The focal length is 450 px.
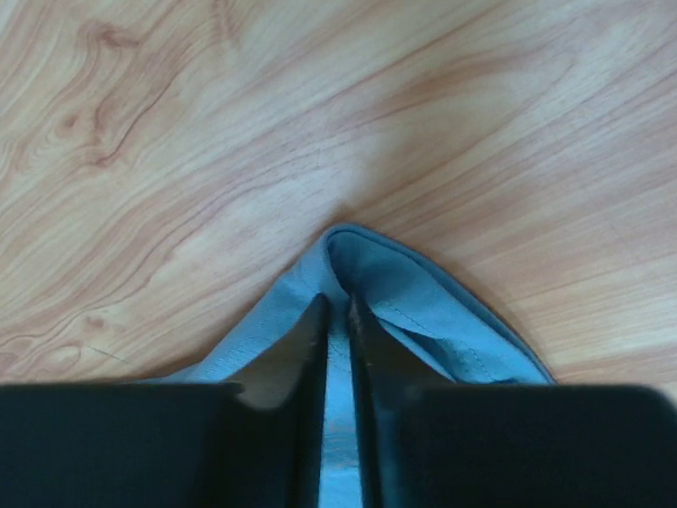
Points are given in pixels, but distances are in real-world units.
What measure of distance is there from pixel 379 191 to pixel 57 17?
0.349ft

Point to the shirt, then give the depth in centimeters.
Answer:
[441, 316], 15.5 centimeters

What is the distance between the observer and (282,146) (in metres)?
0.136

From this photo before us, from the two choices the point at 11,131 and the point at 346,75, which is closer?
the point at 346,75

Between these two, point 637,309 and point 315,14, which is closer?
point 315,14

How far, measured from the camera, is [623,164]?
0.116m

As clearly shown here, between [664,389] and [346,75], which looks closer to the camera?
[346,75]

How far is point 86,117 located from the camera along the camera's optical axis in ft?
0.479

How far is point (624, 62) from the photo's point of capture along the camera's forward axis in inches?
4.01

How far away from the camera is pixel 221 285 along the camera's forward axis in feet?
0.592

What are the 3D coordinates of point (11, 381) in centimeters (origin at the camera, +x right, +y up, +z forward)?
(-20.1, -7.8, 27.5)

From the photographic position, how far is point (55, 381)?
26.4 cm

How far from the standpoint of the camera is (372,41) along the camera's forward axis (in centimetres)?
11.2

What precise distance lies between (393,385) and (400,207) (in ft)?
0.243

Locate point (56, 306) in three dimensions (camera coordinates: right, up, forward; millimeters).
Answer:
(-136, -25, 216)

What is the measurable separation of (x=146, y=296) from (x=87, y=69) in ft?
0.317

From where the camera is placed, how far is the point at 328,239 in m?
0.148

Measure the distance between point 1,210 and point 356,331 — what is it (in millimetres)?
165
